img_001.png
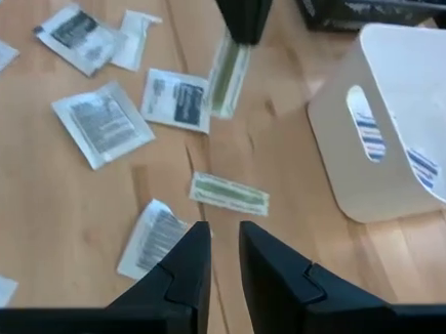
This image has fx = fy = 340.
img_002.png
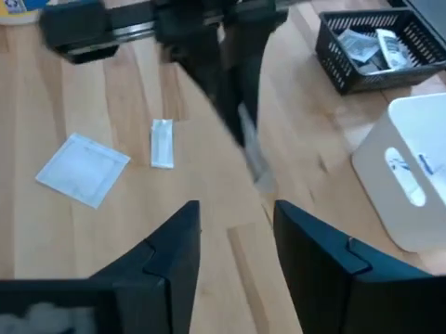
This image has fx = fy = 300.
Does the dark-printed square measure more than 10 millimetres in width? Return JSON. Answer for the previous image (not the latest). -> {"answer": true}
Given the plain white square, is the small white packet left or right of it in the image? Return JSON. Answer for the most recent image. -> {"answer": "right"}
